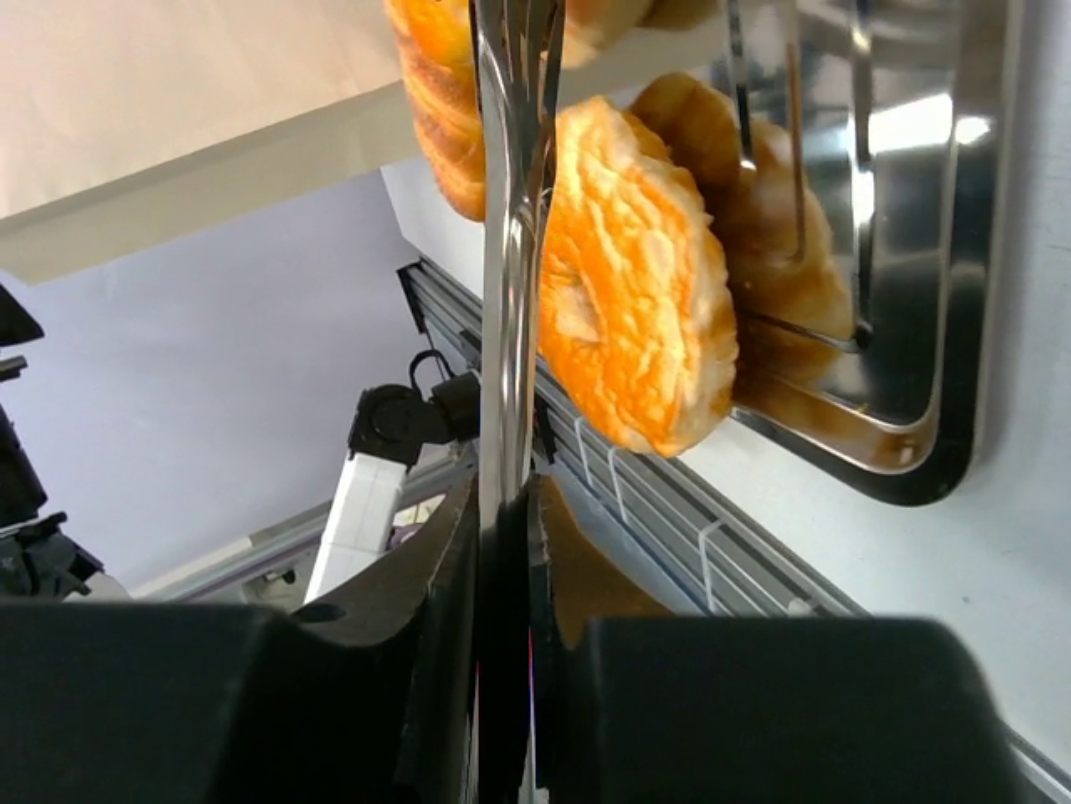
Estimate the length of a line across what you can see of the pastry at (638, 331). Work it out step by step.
Real size: about 12.4 cm
Endpoints: (638, 119), (638, 451)
Size in pixels = 451 - 119 = 332 px
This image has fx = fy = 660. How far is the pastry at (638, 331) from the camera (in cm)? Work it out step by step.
Depth = focal length * real size / size in pixels = 660 * 12.4 / 332 = 24.7 cm
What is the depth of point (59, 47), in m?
0.365
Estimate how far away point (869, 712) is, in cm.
3.1
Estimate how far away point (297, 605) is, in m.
1.131
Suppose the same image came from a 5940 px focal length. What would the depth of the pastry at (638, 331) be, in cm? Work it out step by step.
Depth = focal length * real size / size in pixels = 5940 * 12.4 / 332 = 221.9 cm
